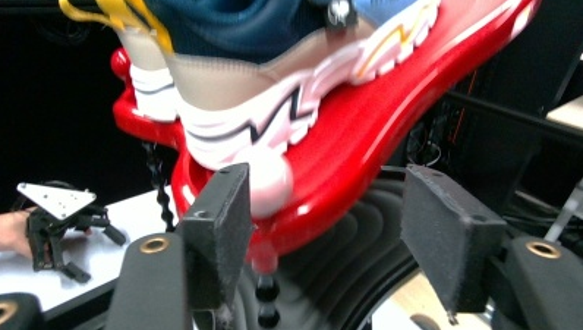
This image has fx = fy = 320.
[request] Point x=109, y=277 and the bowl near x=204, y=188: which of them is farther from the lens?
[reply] not in view
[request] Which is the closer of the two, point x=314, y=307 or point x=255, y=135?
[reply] point x=255, y=135
